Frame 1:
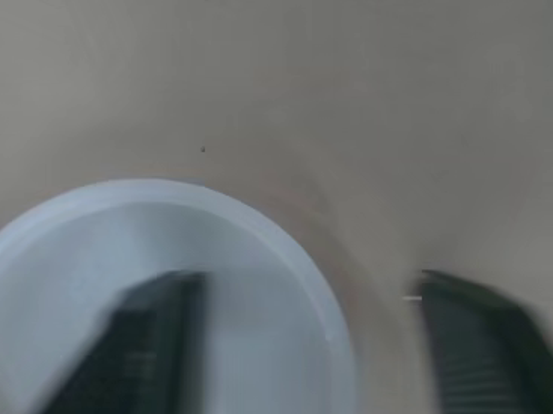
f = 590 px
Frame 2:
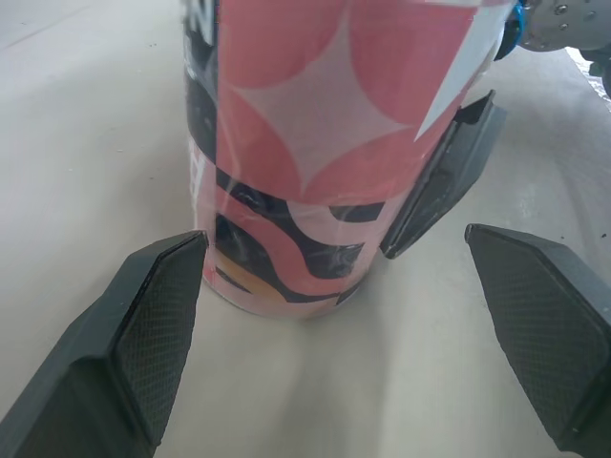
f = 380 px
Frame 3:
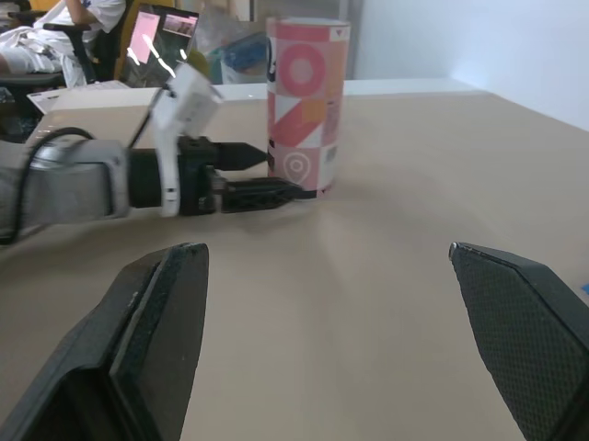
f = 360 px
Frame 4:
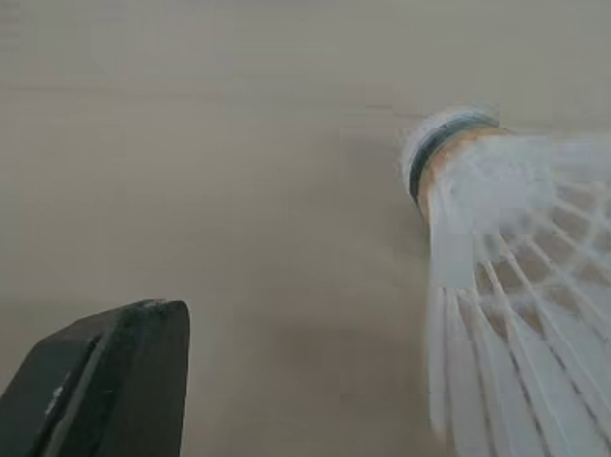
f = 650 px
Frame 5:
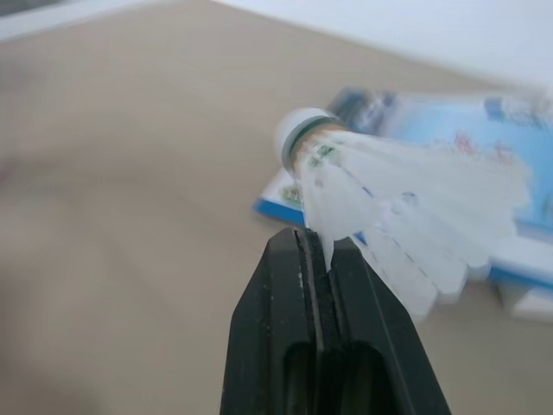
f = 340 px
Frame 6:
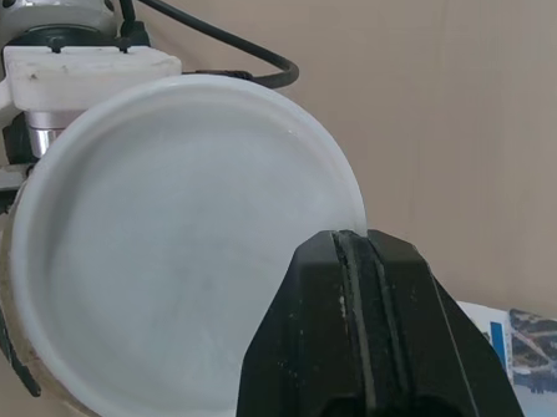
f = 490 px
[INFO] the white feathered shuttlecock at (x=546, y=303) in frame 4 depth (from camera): 13.2 cm
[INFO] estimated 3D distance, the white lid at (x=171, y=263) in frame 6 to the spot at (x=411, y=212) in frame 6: 24.2 cm
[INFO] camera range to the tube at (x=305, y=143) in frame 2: 7.2 cm
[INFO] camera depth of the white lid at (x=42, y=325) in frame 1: 9.5 cm
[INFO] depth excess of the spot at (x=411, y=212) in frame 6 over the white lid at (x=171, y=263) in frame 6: 21.6 cm
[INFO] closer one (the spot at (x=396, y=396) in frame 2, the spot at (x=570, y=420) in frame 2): the spot at (x=570, y=420) in frame 2
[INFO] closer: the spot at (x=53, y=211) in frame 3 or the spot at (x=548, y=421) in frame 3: the spot at (x=548, y=421) in frame 3
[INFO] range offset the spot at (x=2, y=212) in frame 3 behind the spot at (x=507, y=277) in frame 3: 16.4 cm
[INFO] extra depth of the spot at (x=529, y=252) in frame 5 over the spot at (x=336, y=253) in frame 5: 10.3 cm
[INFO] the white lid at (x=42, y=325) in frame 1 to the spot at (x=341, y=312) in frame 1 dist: 4.9 cm
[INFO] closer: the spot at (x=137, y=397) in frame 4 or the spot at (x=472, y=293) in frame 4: the spot at (x=137, y=397) in frame 4
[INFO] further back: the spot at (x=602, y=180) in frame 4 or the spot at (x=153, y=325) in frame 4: the spot at (x=602, y=180) in frame 4
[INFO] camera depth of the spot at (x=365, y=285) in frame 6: 7.0 cm
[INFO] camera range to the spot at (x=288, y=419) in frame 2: 9.4 cm
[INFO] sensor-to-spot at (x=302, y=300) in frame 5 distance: 6.2 cm
